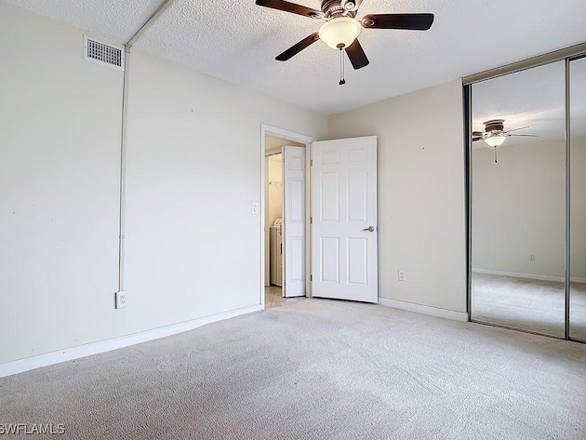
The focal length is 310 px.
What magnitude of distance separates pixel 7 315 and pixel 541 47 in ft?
14.8

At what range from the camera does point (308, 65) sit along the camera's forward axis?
2.89 m

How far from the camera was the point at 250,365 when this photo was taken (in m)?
2.19

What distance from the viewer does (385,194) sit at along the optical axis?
381cm

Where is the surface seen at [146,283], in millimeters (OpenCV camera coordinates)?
(-1255, 542, 2655)

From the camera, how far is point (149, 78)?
269 centimetres

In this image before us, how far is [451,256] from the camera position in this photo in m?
3.29

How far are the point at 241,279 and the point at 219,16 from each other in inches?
94.9

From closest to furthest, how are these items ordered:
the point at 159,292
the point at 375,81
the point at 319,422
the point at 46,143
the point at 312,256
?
the point at 319,422
the point at 46,143
the point at 159,292
the point at 375,81
the point at 312,256

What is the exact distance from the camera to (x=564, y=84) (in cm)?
272

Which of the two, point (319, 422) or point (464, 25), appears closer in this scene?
point (319, 422)

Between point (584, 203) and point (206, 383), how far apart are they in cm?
333

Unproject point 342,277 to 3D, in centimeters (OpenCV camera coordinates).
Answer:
(64, 74, 400)

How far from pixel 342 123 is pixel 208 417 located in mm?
3728

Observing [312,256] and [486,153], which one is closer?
[486,153]

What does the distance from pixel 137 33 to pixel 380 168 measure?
2838 millimetres

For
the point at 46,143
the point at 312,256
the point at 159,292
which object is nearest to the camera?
the point at 46,143

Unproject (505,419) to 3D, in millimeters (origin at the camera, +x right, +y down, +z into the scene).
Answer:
(1087, 1018, 1600)

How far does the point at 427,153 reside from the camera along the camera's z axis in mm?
3467

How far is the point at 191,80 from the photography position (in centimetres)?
297

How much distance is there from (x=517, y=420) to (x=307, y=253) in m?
2.91

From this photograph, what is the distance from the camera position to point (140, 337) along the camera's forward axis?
2.61 meters

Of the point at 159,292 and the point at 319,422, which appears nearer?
the point at 319,422
